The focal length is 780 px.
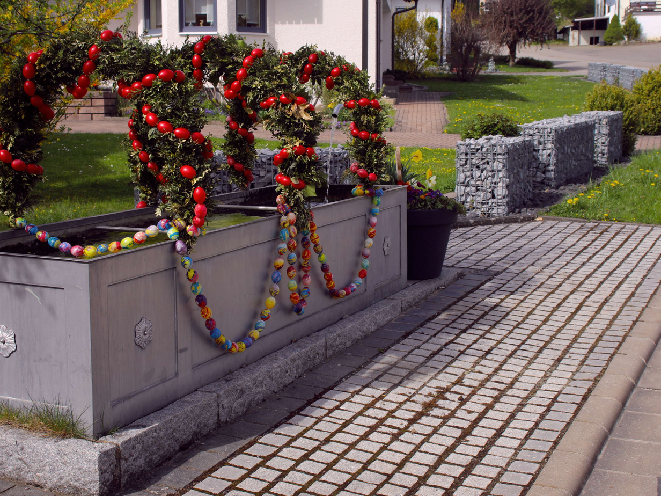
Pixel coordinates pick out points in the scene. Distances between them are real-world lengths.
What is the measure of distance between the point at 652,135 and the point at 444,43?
2574 cm

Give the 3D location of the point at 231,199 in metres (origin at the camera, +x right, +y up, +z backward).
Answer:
(-0.81, 0.39, -6.36)

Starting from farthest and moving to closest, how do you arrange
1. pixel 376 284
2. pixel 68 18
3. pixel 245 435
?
pixel 68 18 → pixel 376 284 → pixel 245 435

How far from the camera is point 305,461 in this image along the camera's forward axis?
13.2 feet

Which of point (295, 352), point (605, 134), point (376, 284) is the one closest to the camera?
point (295, 352)

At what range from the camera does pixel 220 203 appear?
6.25 m

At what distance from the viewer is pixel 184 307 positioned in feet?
14.0

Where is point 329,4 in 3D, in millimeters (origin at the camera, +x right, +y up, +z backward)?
(-25, 6815, -21884)

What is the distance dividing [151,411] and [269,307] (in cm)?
113

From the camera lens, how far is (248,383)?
4639 mm

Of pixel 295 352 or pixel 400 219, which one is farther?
pixel 400 219

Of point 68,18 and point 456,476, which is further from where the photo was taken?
point 68,18

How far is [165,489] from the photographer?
3711 millimetres

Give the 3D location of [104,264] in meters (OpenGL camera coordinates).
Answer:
(-1.07, -0.08, -3.68)

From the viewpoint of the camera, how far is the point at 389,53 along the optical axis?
33.1 m

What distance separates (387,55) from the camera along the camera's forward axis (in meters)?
32.7

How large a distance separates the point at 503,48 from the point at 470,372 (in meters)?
56.6

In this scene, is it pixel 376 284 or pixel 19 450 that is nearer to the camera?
pixel 19 450

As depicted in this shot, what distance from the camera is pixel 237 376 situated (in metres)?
4.68

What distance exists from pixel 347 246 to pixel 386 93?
22.0 metres

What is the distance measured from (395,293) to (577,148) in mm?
7692

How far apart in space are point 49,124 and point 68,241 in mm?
731

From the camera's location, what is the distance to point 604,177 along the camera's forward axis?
1364cm
